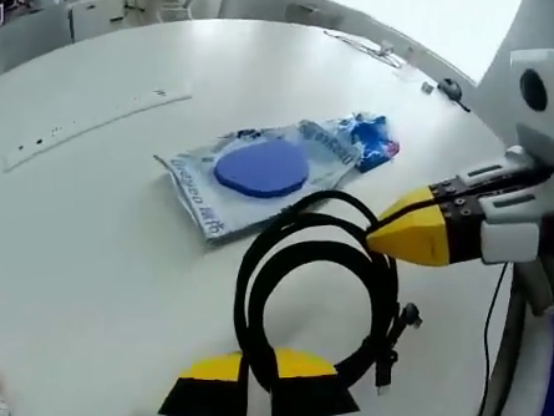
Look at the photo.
Question: Which is the more faraway one, point (71,385) or point (199,28)?
Answer: point (199,28)

Question: Depth difference? point (152,197) vs. point (219,284). Report lengths in cm.
Answer: 3

Question: Estimate the distance from the camera to point (399,411). Report lengths in cm.
Answer: 15

Question: What's the range from the camera to point (352,81), in cm?
Answer: 61

Question: camera to point (242,41) distance pls
Report lengths in cm.
Answer: 63

